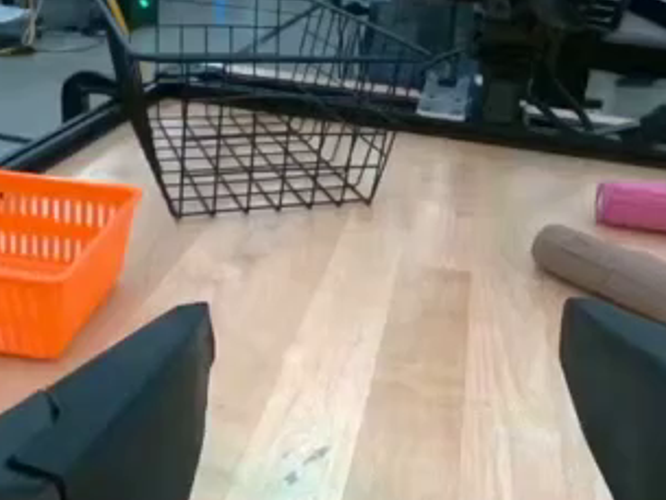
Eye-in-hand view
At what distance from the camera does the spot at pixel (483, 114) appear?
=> 28.1 in, roughly.
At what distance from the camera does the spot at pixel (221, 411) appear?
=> 13.5 in, roughly.
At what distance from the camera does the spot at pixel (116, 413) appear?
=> 2.8 in, roughly.
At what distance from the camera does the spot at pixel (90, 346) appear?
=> 14.8 in, roughly.
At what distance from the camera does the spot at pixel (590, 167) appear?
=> 26.7 in, roughly.
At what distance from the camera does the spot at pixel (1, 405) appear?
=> 13.0 in, roughly.
